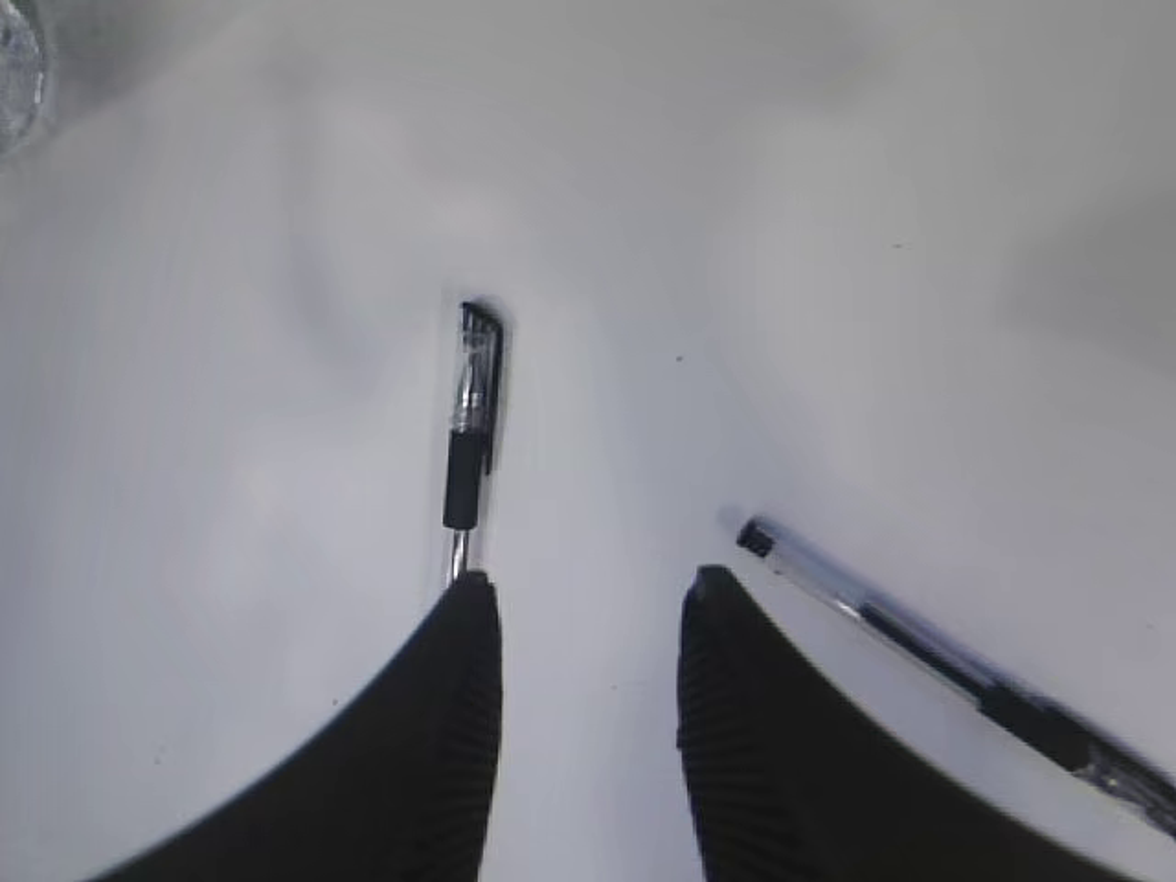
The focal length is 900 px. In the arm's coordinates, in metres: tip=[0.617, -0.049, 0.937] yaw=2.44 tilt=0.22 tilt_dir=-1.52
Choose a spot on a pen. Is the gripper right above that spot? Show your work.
Pen: pixel (480, 335)
Spot straight below the gripper: (650, 362)
Error right in the image ~ -0.050 m
Error up in the image ~ 0.008 m
Image right, in the arm's axes = (cos(yaw), sin(yaw)) = (cos(2.44), sin(2.44)) = (-0.764, 0.645)
Image up, in the arm's axes = (-sin(yaw), cos(yaw)) = (-0.645, -0.764)
Move = error right * image right + error up * image up = -0.050 * (-0.764, 0.645) + 0.008 * (-0.645, -0.764) = (0.033, -0.038) m
New position = tip + move = (0.617, -0.049) + (0.033, -0.038) = (0.650, -0.087) m
Length of the move = sqrt(0.033**2 + (-0.038)**2) = 0.050 m
Lined up (within 0.02 m)? 0.050 >= 0.02, so no
